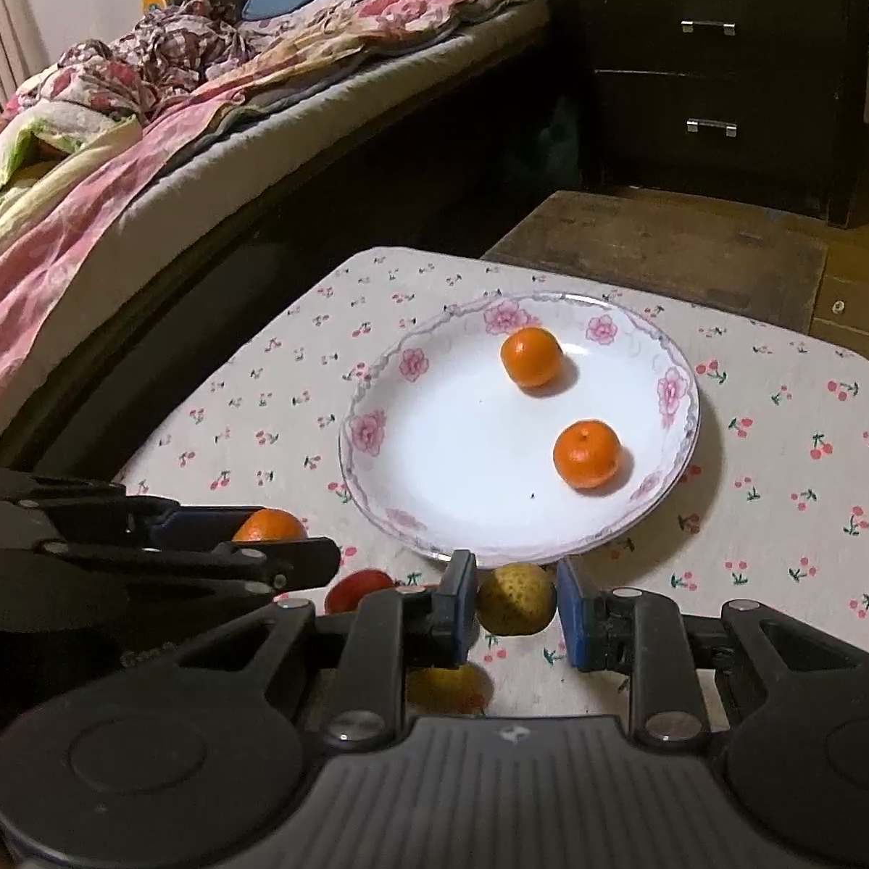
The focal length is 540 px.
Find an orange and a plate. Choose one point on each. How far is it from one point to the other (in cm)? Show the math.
Orange: pixel (587, 451), depth ≈ 25.4 cm
Plate: pixel (446, 451), depth ≈ 29.7 cm
Difference in the image plane ≈ 7.2 cm
Depth difference = 29.7 - 25.4 = 4.3 cm
Total distance = sqrt(difference in the image plane^2 + depth difference^2) = sqrt(7.2^2 + 4.3^2) = 8.4 cm
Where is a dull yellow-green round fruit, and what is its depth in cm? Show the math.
Location: (518, 596)
Edge pixels: (516, 564), (516, 635)
Apparent size = 635 - 564 = 71 px
Actual size ≈ 1.9 cm
Distance from the camera = focal length * actual size / apparent size = 540 * 1.9 / 71 = 14.5 cm
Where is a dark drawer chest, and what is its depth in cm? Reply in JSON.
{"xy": [724, 72], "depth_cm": 72.6}
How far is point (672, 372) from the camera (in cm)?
27.8
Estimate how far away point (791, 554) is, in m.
0.228
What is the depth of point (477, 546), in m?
0.245
